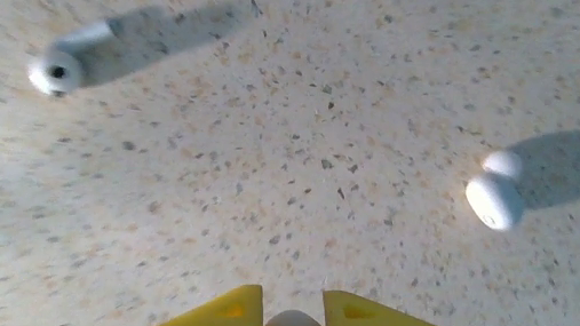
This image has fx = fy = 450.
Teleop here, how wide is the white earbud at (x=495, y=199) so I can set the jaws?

Around 1.6 centimeters.

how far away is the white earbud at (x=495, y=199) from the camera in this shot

Around 15.0 centimeters.

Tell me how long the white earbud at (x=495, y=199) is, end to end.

Around 2.6 centimeters.

